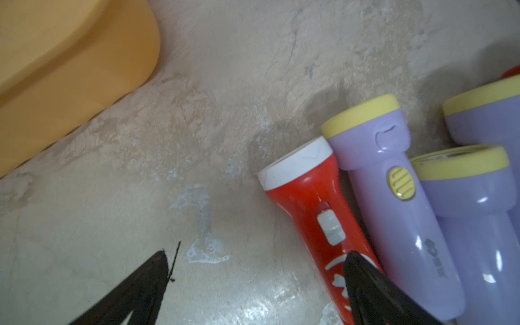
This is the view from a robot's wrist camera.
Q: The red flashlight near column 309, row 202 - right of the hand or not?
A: yes
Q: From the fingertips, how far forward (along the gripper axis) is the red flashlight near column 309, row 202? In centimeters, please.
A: 2.1 cm
